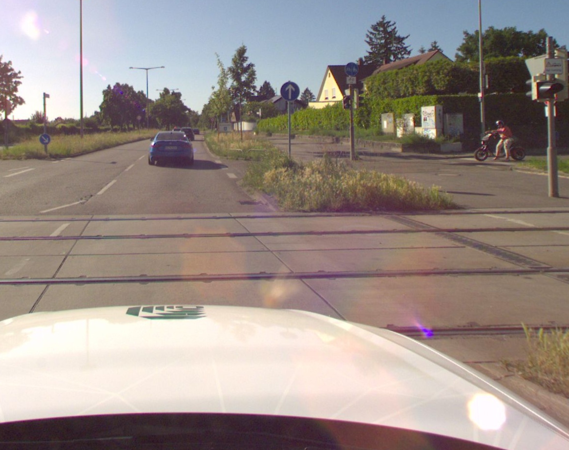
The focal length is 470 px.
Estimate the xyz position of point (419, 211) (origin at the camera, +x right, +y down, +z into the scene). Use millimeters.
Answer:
(2358, -323, 9930)

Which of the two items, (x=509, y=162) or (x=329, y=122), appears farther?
(x=329, y=122)

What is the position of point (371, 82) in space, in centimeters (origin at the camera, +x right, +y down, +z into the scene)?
(570, -957, 3370)

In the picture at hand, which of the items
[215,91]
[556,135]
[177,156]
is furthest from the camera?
[215,91]

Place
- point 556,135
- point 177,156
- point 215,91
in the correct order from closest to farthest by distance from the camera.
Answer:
point 177,156
point 556,135
point 215,91

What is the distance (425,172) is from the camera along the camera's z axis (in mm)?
17159

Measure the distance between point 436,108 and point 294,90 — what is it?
12.0 meters

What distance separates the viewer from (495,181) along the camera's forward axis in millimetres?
14890

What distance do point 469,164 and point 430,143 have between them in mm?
4224

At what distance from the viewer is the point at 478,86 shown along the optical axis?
26996 mm

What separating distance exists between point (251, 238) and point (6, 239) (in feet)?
11.7

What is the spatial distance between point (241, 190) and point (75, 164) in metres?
10.2

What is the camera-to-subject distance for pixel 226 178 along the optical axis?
1527cm

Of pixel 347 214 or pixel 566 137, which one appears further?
pixel 566 137

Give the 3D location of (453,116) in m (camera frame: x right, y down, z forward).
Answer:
(7.50, -5.13, 24.24)

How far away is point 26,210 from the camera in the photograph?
853cm

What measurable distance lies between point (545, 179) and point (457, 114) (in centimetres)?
966

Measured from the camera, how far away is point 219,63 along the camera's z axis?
3547 cm

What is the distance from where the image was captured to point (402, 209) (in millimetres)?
10093

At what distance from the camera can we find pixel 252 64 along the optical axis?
26.2 m

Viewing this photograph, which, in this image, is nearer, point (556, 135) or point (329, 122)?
point (556, 135)

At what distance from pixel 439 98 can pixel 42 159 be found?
19830 millimetres

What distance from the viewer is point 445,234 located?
25.8 feet
